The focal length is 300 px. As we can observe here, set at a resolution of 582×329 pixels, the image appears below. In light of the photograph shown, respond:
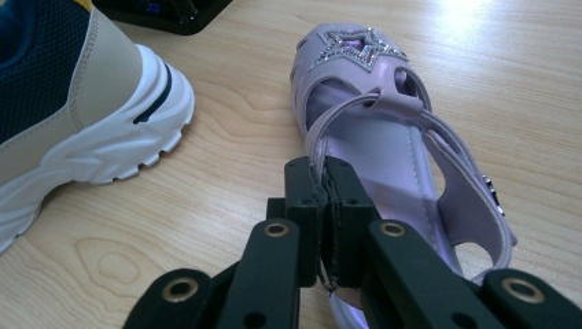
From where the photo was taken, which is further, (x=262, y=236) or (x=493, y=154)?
(x=493, y=154)

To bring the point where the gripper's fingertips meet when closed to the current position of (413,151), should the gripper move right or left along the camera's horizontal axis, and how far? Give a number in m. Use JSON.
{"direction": "right", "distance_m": 0.043}

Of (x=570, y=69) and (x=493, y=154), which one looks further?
(x=570, y=69)

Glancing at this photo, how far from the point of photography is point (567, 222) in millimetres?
137

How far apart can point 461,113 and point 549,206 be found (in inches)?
2.61

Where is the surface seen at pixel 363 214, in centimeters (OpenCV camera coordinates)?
(1.9, 1.3, 7.7)

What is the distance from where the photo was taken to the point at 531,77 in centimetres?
18.8

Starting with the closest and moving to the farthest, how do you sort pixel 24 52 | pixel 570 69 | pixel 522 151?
pixel 24 52 < pixel 522 151 < pixel 570 69

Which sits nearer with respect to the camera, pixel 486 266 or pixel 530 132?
pixel 486 266

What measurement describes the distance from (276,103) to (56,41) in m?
0.118

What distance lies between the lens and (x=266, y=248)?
65 millimetres

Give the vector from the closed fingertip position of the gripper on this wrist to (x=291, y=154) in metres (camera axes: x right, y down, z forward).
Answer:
(-0.008, -0.012, 0.064)

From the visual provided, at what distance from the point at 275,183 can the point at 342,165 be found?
6.8cm

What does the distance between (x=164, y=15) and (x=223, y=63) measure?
0.086 metres

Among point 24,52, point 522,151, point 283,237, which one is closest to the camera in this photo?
point 283,237

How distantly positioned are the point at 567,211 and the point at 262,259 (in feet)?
0.517

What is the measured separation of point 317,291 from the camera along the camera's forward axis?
0.133 meters

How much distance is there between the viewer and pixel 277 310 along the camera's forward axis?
1.91 inches

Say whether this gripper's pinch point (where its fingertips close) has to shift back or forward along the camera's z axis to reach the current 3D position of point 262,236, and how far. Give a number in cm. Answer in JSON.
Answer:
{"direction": "back", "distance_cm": 4.3}

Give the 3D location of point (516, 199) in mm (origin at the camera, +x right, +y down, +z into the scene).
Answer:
(111, 18, 145)

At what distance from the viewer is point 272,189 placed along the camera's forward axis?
16.5cm

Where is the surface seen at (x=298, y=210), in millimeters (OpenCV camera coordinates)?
(2, 12, 77)

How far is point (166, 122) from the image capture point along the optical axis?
174 mm

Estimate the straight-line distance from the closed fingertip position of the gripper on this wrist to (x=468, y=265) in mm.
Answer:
70

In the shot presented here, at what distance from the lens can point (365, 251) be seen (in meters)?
0.074

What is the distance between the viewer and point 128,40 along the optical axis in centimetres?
16.3

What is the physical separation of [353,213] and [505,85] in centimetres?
17.4
